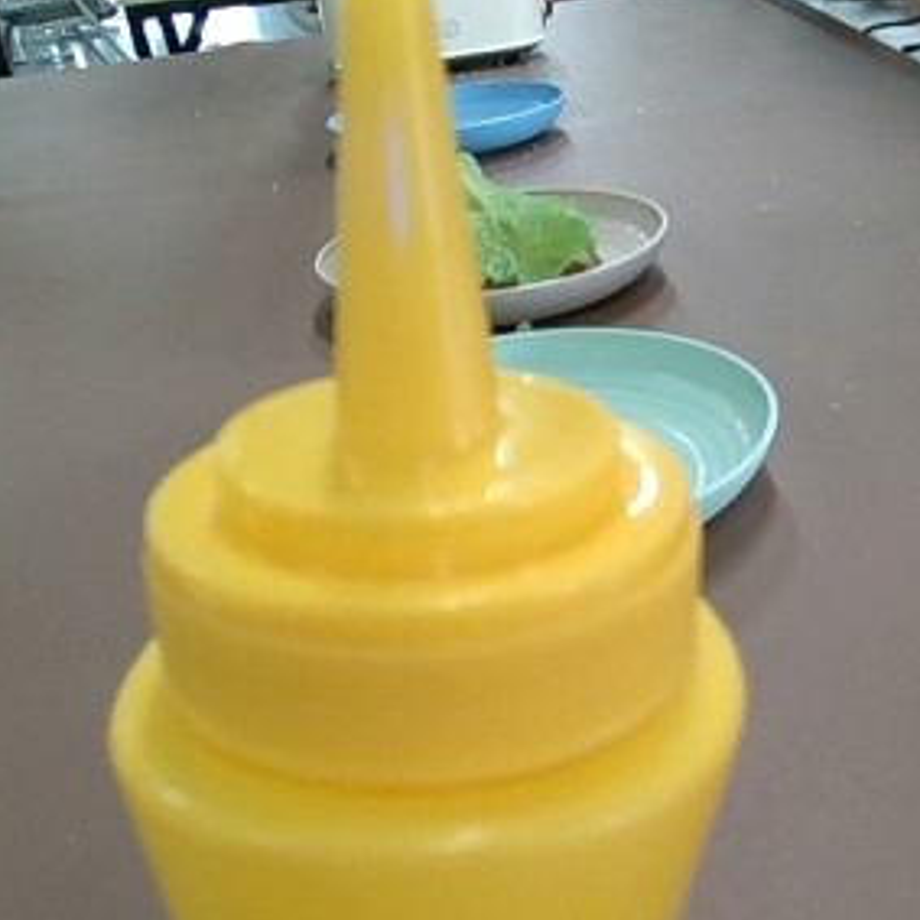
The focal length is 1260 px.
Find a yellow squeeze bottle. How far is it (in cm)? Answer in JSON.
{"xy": [430, 710], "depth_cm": 6.7}
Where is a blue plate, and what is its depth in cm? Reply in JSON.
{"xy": [502, 115], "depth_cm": 106.0}
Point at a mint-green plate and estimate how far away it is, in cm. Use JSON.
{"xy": [703, 401], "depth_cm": 51.7}
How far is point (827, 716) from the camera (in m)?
0.363
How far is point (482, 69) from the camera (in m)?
1.342
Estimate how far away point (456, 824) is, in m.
0.069
